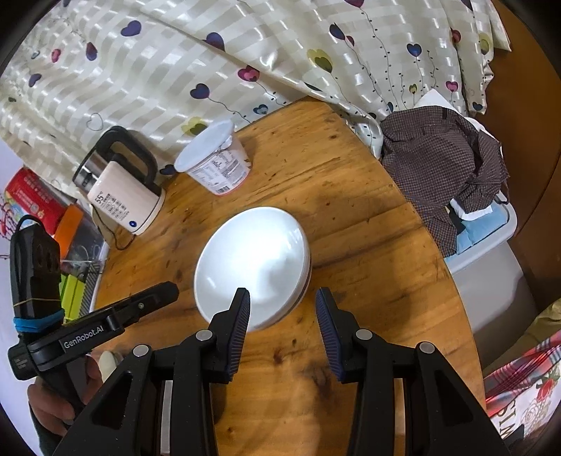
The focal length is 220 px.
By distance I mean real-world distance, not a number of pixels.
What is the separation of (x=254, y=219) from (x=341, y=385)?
0.554 ft

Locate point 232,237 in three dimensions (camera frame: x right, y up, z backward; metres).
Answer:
(-0.047, 0.001, -0.210)

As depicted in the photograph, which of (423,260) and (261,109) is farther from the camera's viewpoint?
(261,109)

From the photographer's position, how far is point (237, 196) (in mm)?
331

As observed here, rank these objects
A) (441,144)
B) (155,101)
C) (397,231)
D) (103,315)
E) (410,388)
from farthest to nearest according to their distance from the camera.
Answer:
(155,101)
(441,144)
(397,231)
(103,315)
(410,388)

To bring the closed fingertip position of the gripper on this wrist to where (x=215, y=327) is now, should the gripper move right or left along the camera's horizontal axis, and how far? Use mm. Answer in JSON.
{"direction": "left", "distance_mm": 29}

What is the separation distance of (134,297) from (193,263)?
0.537ft

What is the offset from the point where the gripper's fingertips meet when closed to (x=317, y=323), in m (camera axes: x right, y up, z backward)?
(0.032, -0.040, -0.052)

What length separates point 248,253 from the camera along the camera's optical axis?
0.209 m

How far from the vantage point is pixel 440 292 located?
0.460 feet

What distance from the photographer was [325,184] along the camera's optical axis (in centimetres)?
25.9

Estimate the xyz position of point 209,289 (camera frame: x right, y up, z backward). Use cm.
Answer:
(-6.5, -4.7, -18.8)

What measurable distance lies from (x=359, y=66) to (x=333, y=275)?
1.540 feet

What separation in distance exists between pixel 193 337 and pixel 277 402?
0.141 metres

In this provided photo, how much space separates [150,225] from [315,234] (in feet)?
1.374

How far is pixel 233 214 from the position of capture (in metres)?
0.314

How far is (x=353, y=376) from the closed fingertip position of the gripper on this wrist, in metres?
0.071

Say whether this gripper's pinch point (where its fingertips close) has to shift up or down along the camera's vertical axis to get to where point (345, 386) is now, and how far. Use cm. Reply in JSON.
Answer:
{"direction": "down", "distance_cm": 8.5}

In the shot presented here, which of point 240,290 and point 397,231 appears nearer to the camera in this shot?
point 240,290

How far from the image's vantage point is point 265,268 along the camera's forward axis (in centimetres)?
20.0

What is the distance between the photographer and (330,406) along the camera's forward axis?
0.136 m

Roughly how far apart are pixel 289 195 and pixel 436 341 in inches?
9.31

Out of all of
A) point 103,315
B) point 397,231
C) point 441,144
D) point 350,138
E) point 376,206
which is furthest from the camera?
point 441,144

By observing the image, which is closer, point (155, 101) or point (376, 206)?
point (376, 206)

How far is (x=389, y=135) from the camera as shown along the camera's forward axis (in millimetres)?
465

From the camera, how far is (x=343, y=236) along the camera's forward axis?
8.36 inches

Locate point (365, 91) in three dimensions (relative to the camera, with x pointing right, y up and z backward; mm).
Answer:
(209, 361, -412)
